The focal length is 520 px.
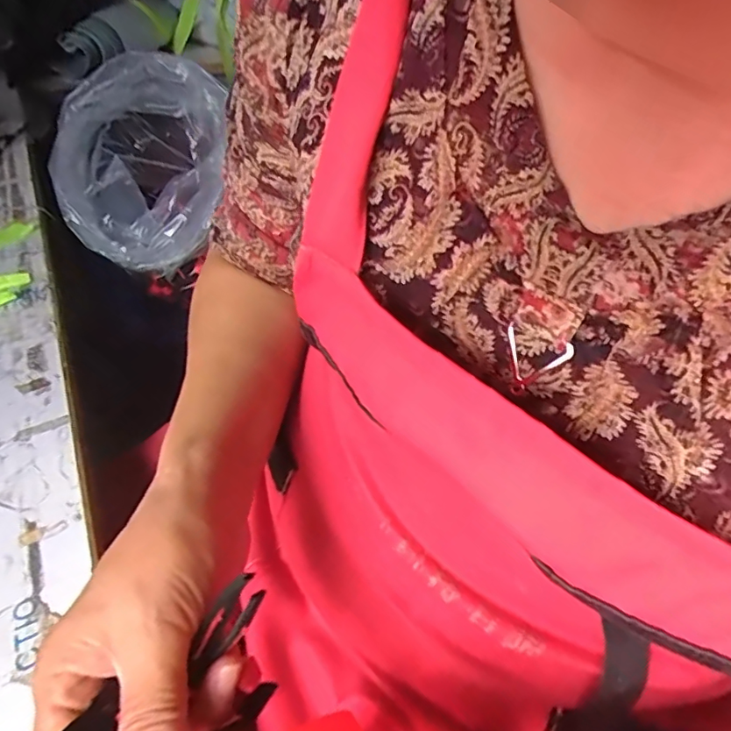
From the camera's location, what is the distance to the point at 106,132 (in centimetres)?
68.1

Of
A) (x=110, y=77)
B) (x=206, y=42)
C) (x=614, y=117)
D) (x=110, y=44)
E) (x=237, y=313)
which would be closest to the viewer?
(x=614, y=117)

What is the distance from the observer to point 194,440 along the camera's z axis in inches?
10.34

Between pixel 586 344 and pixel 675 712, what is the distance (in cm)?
22.1

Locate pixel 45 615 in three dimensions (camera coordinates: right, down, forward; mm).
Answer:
(-192, 150, 313)

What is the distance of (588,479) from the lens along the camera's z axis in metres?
0.16

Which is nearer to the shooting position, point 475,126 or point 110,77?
point 475,126

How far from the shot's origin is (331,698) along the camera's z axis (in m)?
0.32

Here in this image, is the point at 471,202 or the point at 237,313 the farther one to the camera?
the point at 237,313

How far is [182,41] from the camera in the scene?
1180 millimetres

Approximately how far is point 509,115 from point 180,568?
207 mm

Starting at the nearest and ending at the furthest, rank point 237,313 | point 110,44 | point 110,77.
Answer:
point 237,313, point 110,77, point 110,44

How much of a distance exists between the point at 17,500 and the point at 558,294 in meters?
0.38

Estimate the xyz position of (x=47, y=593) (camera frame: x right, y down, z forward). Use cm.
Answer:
(-19.5, 14.0, 32.1)

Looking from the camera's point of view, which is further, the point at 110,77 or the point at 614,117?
the point at 110,77

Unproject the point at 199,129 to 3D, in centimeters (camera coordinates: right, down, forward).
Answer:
(-19.1, -27.2, 60.2)

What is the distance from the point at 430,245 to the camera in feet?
0.66

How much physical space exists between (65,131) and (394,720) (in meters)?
0.72

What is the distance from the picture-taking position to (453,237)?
197 mm

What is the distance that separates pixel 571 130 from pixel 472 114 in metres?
0.03

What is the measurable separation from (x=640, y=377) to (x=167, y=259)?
0.58 m

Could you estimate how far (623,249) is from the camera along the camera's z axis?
168mm

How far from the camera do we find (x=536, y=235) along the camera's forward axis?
176mm
